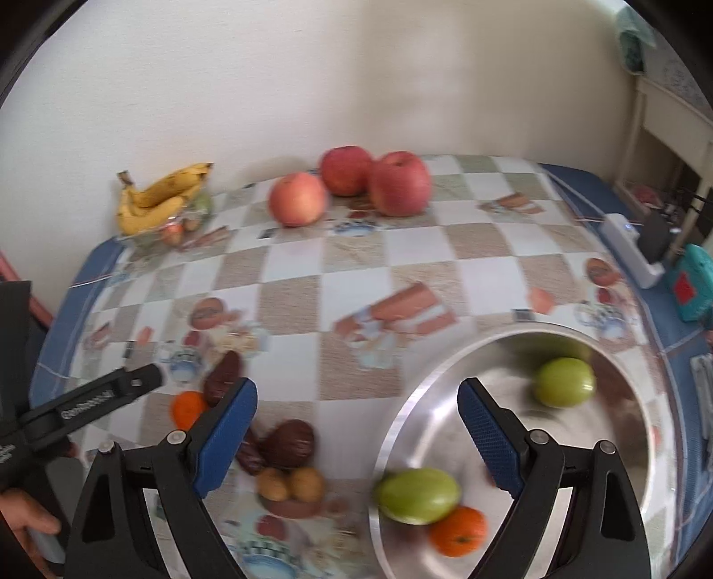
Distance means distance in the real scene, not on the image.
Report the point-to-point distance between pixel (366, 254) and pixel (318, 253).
5.2 cm.
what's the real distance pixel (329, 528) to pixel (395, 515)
6.0 cm.
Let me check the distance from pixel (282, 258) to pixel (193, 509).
27.2 cm.
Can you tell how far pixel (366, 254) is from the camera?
27.5 cm.
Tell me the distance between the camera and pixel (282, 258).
29.1 cm.
